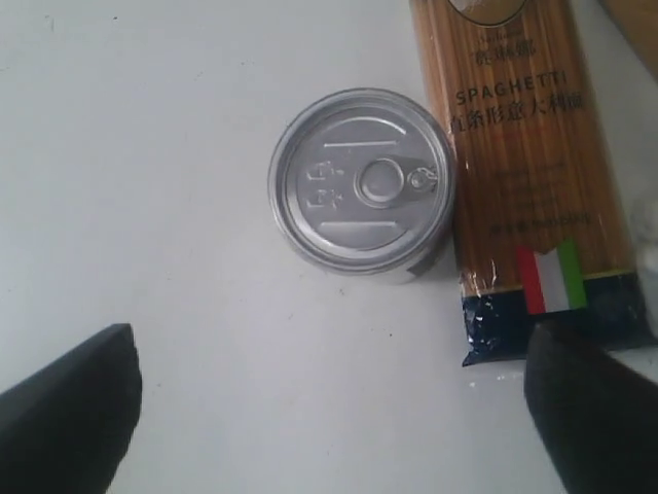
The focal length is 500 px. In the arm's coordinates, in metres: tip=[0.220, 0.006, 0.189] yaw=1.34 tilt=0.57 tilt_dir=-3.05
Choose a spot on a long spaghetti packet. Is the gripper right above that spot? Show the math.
Long spaghetti packet: pixel (545, 252)
Going straight down, the gripper lands at: (393, 334)
Gap right in the image ≈ 0.080 m
Gap up in the image ≈ 0.043 m
Image right, in the arm's axes = (cos(yaw), sin(yaw)) = (cos(1.34), sin(1.34)) = (0.229, 0.973)
Image up, in the arm's axes = (-sin(yaw), cos(yaw)) = (-0.973, 0.229)
Move = gap right × image right + gap up × image up = 0.080 × (0.229, 0.973) + 0.043 × (-0.973, 0.229) = (-0.024, 0.088) m
New position = tip + move = (0.220, 0.006) + (-0.024, 0.088) = (0.196, 0.094) m
Distance to move = √((-0.024)² + 0.088²) = 0.091 m
Lined up (within 0.02 m)? 0.091 ≥ 0.02, so no
